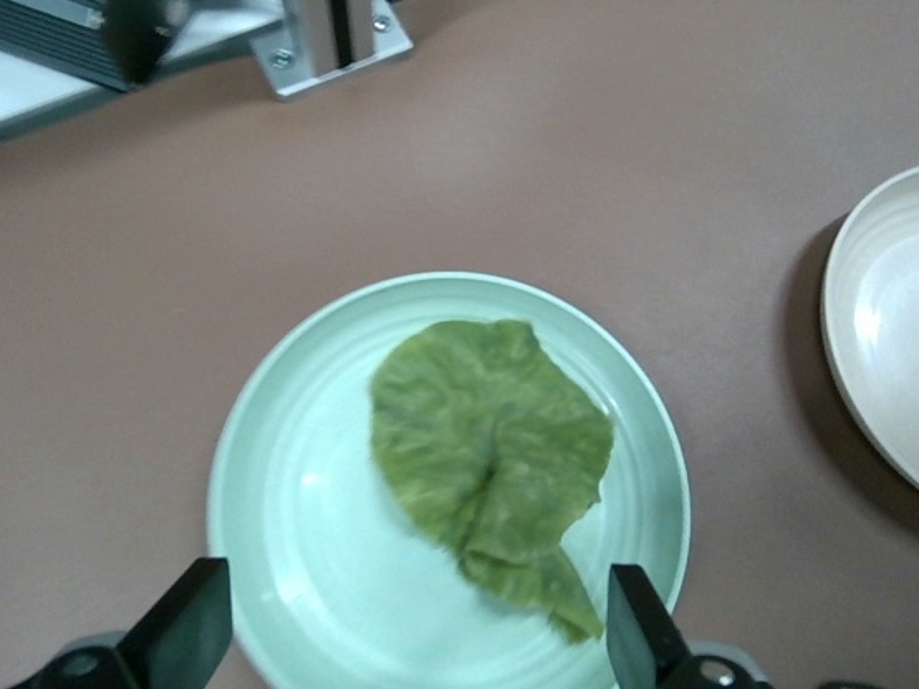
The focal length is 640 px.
Is the gripper situated to the left of the plate near column 906, row 262?
Options: No | Yes
Answer: Yes
Which direction, right or left, takes the gripper farther from the leaf?
Options: right | left
Answer: left
Along the gripper's pointing axis, does a displacement of 0.087 metres bring the fingertips beyond the plane level with the plate near column 906, row 262?
Options: Yes | No
Answer: No
Will the fingertips go beyond the leaf if the gripper is pushed forward 0.2 metres?
Options: No | Yes
Answer: Yes
Down or up — which way should the gripper shift in the frame to retreat from the leaf?
Options: down | up
Answer: down
The plate near column 906, row 262 won't move. To reach it, does the leaf go up or down in the image?
Options: down | up
Answer: up
